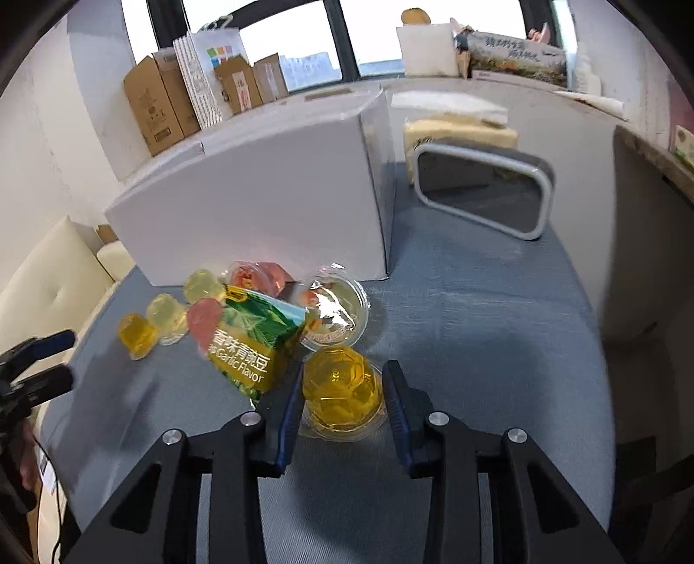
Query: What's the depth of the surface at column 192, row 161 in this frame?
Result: ~14.1 cm.
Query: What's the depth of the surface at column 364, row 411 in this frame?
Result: ~10.9 cm.
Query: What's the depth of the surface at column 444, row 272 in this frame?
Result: ~18.8 cm.
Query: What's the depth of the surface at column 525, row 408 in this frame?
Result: ~11.0 cm.
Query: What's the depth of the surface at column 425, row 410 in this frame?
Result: ~8.2 cm.
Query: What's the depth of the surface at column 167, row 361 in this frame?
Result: ~18.6 cm.
